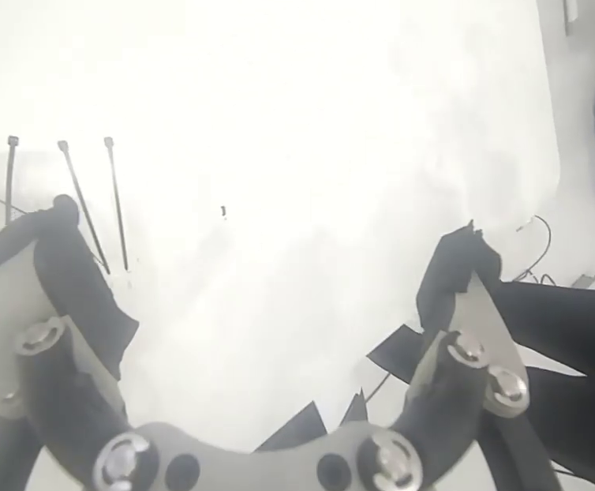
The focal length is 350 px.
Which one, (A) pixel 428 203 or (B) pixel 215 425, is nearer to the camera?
(B) pixel 215 425

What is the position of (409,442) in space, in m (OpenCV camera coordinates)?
(0.021, 0.037, 0.073)

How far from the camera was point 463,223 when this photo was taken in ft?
1.509

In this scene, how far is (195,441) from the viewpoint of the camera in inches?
2.52

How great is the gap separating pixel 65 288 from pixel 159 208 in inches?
7.28

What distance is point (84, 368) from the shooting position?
72 millimetres

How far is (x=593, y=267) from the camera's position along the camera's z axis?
2.031 meters

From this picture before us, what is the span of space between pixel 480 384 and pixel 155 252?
0.765 ft

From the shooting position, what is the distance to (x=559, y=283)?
73.12 inches

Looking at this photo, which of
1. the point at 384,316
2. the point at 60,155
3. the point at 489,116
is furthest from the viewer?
the point at 489,116

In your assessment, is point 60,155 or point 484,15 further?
point 484,15

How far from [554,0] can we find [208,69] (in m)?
2.094

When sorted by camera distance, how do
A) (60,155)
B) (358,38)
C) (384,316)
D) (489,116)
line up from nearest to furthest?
(60,155) → (358,38) → (384,316) → (489,116)

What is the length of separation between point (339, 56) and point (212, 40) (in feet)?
0.413

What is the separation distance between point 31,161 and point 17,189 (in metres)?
0.020

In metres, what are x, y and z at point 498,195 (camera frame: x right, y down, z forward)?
(0.263, -0.070, 0.491)

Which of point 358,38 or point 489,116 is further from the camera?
point 489,116

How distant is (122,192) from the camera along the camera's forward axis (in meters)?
0.243

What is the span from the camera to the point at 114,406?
0.238ft

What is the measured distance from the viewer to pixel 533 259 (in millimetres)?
1720

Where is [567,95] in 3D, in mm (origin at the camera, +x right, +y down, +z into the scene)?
(1279, -729, 1765)

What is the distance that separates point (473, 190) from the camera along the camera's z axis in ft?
1.514

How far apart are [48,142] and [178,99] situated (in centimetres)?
9.4
